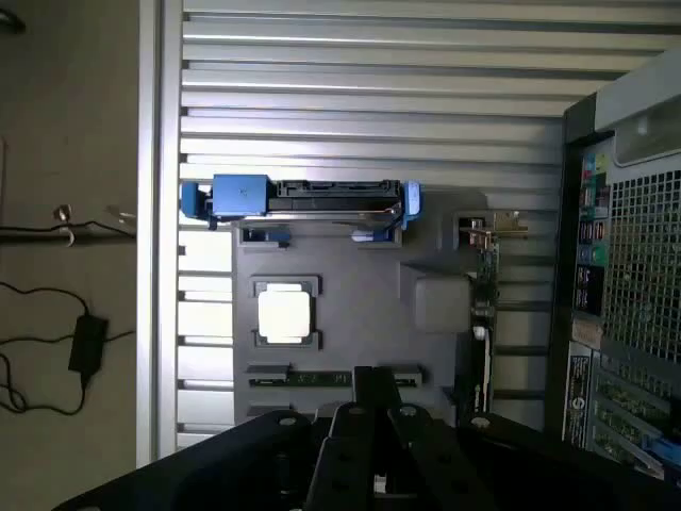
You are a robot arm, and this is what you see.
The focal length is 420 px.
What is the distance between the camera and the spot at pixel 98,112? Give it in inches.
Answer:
approx. 48.0 in
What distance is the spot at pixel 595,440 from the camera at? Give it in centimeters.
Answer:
approx. 33.1 cm
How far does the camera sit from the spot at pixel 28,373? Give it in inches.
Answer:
approx. 48.9 in
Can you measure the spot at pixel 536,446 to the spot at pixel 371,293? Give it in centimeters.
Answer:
approx. 26.5 cm
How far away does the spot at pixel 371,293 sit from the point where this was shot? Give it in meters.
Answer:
approx. 0.355 m
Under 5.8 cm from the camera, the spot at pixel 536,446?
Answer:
no
